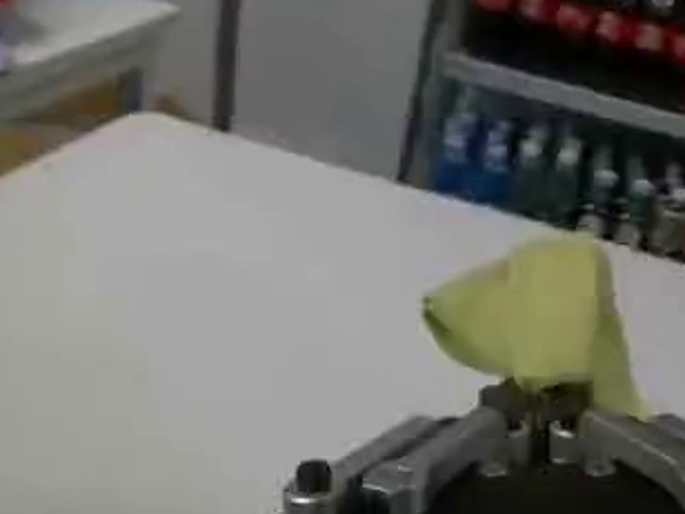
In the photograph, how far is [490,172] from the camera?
1.36m

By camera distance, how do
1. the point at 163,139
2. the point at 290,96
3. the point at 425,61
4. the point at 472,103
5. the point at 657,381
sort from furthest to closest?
the point at 290,96 → the point at 472,103 → the point at 425,61 → the point at 163,139 → the point at 657,381

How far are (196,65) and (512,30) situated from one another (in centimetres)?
112.5

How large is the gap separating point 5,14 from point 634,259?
0.76 metres

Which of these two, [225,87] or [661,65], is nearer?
[661,65]

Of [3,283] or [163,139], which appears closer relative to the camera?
[3,283]

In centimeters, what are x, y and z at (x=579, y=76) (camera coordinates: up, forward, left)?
(32.8, 127.1, -43.0)

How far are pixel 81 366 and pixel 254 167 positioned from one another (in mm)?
283

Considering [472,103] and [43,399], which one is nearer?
[43,399]

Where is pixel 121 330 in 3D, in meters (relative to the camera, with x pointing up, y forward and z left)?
(-0.043, 0.472, 0.127)

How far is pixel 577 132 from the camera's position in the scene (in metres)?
1.49

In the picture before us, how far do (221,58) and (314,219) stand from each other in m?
1.62

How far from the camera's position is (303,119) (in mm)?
2133

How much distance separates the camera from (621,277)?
0.59 meters

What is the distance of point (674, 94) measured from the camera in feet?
4.11

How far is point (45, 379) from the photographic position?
431 millimetres

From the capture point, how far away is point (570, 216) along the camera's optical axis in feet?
4.50

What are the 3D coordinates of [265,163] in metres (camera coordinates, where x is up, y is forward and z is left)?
(0.086, 0.693, 0.066)

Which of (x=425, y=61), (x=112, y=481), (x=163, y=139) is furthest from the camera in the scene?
(x=425, y=61)

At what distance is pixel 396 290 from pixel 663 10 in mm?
932

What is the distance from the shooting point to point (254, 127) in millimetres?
2195

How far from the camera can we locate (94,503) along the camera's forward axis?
36.5cm

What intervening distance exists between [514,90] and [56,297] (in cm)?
99.4
